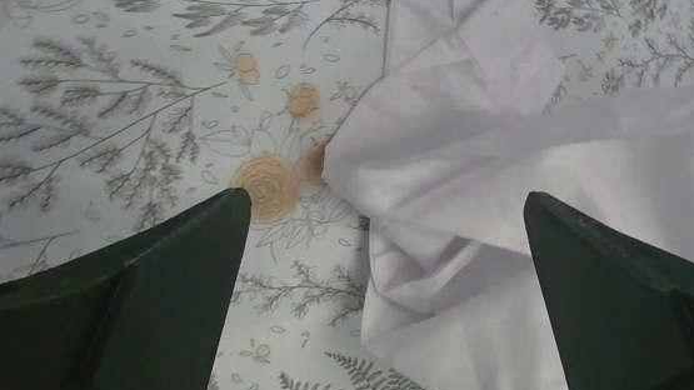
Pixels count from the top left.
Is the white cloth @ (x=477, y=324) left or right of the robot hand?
Hmm, right.
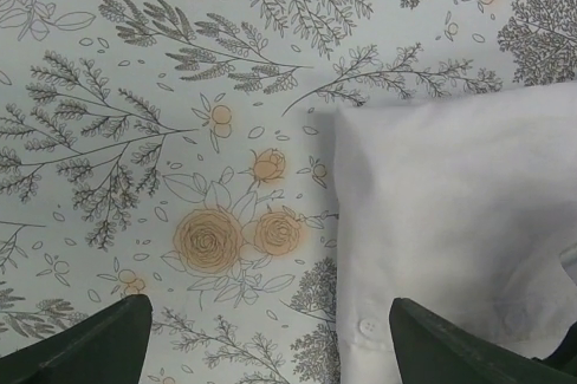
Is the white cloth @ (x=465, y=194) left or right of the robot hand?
Hmm, right.
